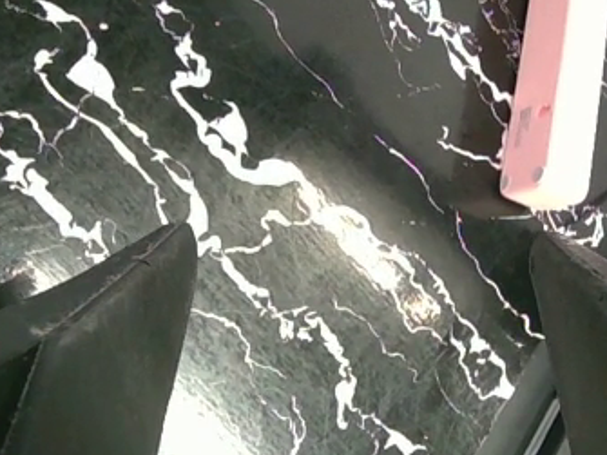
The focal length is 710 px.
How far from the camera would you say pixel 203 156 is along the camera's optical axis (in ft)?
1.020

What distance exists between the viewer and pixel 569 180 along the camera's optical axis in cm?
35.1

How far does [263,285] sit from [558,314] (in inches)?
7.76

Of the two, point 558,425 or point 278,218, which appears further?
point 558,425

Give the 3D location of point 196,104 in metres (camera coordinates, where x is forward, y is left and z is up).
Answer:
(0.311, 0.046, 0.054)

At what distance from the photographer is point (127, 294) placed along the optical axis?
0.368 ft

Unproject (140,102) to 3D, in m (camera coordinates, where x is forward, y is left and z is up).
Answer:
(0.300, 0.068, 0.053)

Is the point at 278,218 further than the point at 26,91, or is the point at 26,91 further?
the point at 278,218

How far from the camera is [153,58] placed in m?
0.304

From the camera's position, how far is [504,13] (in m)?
0.398

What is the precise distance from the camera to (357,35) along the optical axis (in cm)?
35.1

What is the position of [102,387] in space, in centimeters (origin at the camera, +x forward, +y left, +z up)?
(10.4, 2.8, -2.2)

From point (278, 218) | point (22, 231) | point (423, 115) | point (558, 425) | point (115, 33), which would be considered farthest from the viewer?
point (558, 425)

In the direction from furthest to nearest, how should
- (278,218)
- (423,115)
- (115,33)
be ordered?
1. (423,115)
2. (278,218)
3. (115,33)

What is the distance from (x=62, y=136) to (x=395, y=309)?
0.170 m

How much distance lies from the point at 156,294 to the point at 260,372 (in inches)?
7.58

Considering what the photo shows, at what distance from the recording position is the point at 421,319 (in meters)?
0.352

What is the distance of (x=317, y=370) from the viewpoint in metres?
0.325

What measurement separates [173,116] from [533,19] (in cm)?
22.1

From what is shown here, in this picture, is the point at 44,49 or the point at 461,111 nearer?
the point at 44,49

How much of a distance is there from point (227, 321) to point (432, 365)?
109 mm

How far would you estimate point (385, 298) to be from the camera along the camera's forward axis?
34.4 centimetres

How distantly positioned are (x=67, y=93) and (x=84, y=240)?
59 mm
